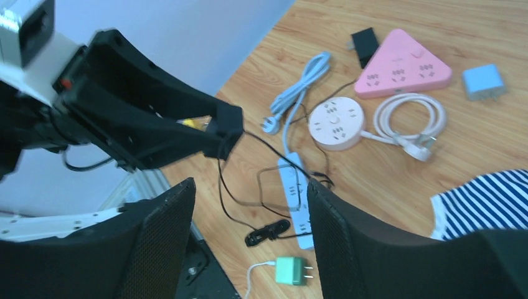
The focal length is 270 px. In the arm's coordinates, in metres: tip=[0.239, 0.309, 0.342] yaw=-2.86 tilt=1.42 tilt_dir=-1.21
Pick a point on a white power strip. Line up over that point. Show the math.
White power strip: pixel (294, 180)
Where the gripper would land: (360, 261)
Gap right in the image ≈ -0.086 m
Gap up in the image ≈ 0.136 m
Image right, in the arm's axes = (cos(yaw), sin(yaw)) = (cos(-2.86), sin(-2.86)) = (-0.961, -0.278)
Image up, in the arm's axes = (-sin(yaw), cos(yaw)) = (0.278, -0.961)
Move = gap right * image right + gap up * image up = -0.086 * (-0.961, -0.278) + 0.136 * (0.278, -0.961) = (0.120, -0.107) m
Target = tip + move = (0.239, 0.309) + (0.120, -0.107) = (0.359, 0.202) m
Distance to move = sqrt(0.120^2 + (-0.107)^2) = 0.161 m
Already lined up (within 0.02 m)? 0.161 >= 0.02, so no
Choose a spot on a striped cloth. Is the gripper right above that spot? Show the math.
Striped cloth: pixel (484, 205)
Where the gripper would land: (360, 261)
Gap right in the image ≈ 0.171 m
Gap up in the image ≈ 0.057 m
Image right, in the arm's axes = (cos(yaw), sin(yaw)) = (cos(-2.86), sin(-2.86)) = (-0.961, -0.278)
Image up, in the arm's axes = (-sin(yaw), cos(yaw)) = (0.278, -0.961)
Move = gap right * image right + gap up * image up = 0.171 * (-0.961, -0.278) + 0.057 * (0.278, -0.961) = (-0.148, -0.102) m
Target = tip + move = (0.239, 0.309) + (-0.148, -0.102) = (0.091, 0.207) m
Distance to move = sqrt((-0.148)^2 + (-0.102)^2) = 0.180 m
Lined up (within 0.02 m)? 0.180 >= 0.02, so no
